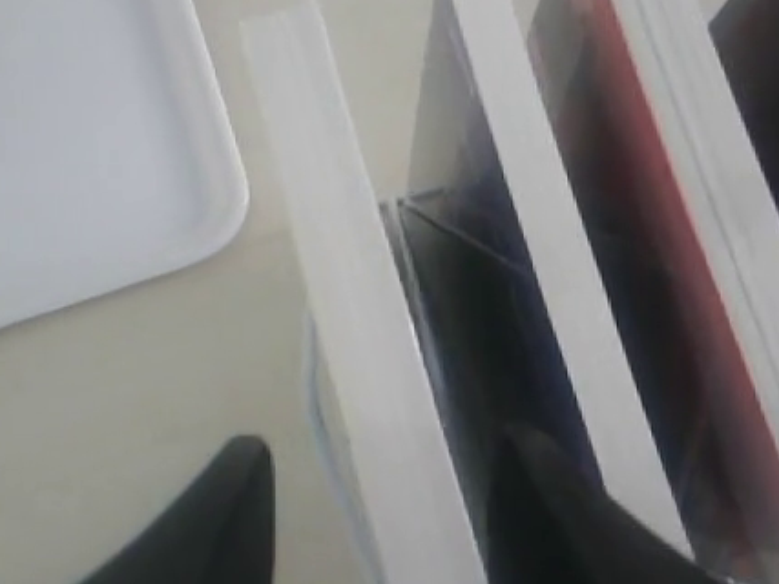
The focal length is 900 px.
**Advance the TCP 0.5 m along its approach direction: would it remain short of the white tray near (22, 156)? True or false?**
false

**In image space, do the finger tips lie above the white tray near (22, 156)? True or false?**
false

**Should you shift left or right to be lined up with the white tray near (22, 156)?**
left

